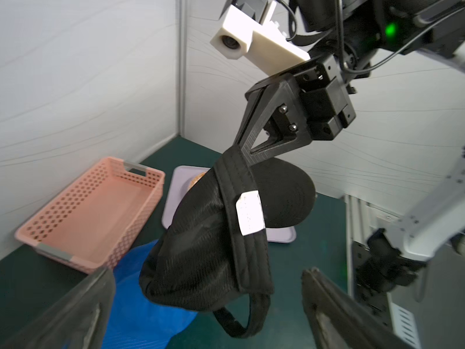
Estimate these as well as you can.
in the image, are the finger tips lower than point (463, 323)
No.
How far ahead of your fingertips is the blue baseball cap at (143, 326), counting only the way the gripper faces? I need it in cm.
It's 12.7 cm.
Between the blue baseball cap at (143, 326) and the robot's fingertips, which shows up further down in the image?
In the image, the blue baseball cap at (143, 326) appears further down.
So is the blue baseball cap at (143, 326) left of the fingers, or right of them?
That's left.
